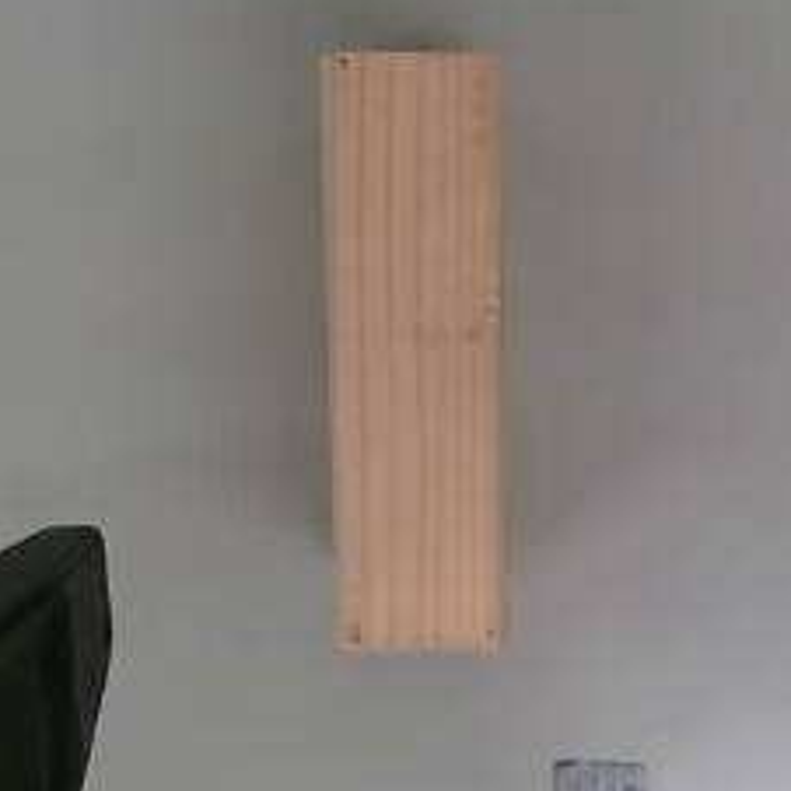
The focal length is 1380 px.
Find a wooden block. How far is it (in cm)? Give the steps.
Location: (411, 120)
Opposite edges: (410, 53), (417, 648)
Size in pixels = √((417 - 410)² + (648 - 53)²) = 595 px
True size ≈ 12.2 cm
Distance from the camera = focal length · true size / size in pixels = 1380 · 12.2 / 595 = 28.3 cm
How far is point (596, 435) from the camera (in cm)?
34.8
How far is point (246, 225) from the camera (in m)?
0.343
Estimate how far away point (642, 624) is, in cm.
35.3
